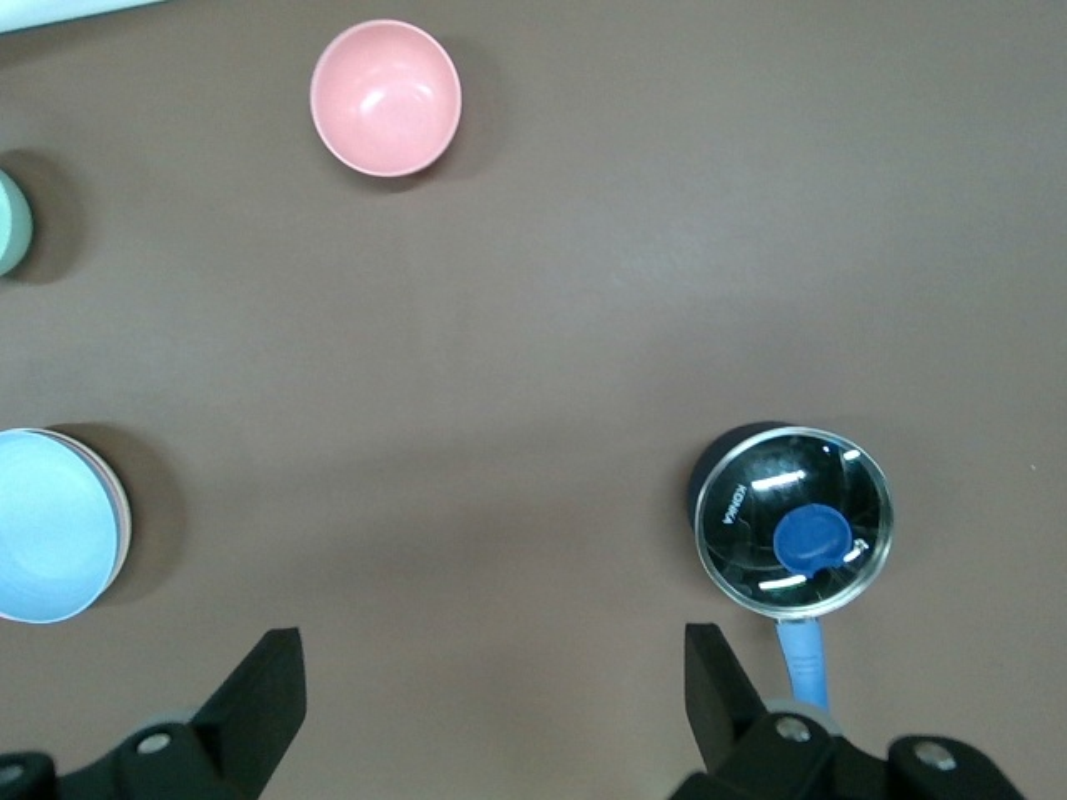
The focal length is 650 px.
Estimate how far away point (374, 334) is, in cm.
64.5
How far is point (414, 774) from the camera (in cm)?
69.1
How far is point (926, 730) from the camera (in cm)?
65.2
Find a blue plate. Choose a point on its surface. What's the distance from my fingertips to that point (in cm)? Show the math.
Where the fingertips would meet: pixel (495, 637), depth ≈ 16.4 cm
Blue plate: pixel (50, 525), depth ≈ 66.0 cm
Forward = object depth - fingertip depth = 66.0 - 16.4 = 49.6 cm
Right of the fingertips ≈ -49.3 cm
Down from the fingertips ≈ 6.8 cm
Total distance = √(forward² + right² + down²) = √(49.6² + (-49.3)² + 6.8²) = 70.3 cm
